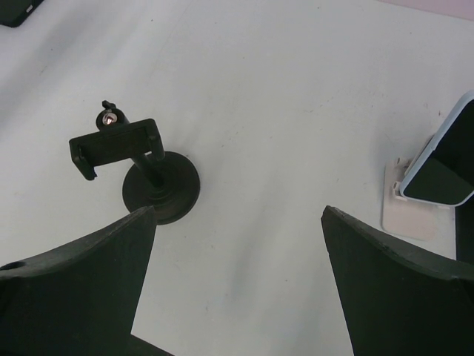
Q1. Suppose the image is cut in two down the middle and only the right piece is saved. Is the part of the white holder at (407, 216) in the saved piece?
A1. yes

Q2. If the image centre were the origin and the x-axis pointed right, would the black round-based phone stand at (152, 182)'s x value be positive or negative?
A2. negative

